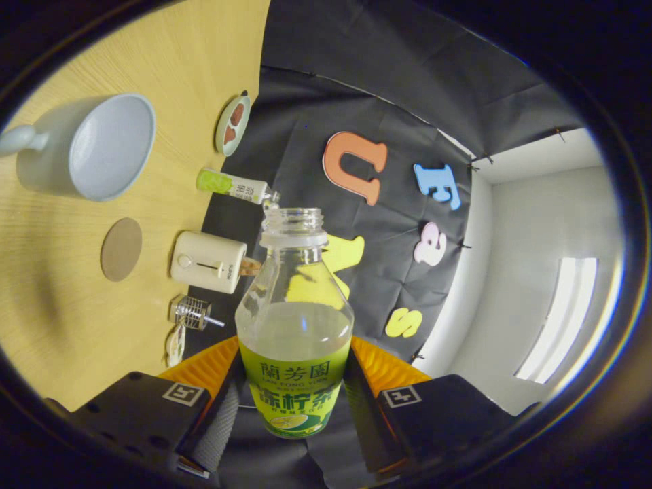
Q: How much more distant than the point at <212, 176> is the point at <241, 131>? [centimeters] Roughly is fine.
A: 13
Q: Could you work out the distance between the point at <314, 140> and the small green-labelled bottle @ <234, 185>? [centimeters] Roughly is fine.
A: 45
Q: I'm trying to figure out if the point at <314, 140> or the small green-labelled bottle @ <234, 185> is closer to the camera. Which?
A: small green-labelled bottle @ <234, 185>
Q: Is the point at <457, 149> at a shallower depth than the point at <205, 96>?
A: No.
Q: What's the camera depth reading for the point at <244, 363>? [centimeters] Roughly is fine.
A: 10
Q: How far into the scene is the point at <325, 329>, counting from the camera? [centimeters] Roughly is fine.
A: 10
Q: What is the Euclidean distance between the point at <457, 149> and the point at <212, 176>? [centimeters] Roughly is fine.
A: 134
